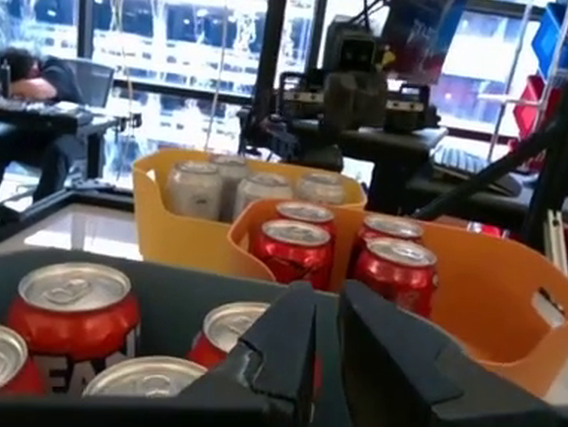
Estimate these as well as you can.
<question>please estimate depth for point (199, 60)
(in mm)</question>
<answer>3530 mm</answer>
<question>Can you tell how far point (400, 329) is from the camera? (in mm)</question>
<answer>78 mm</answer>
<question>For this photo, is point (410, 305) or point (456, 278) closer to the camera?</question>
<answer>Point (410, 305)</answer>
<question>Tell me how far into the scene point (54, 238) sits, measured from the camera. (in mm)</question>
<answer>629 mm</answer>
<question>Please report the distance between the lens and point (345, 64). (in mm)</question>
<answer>610 mm</answer>
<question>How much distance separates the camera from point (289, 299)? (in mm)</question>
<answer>93 mm</answer>
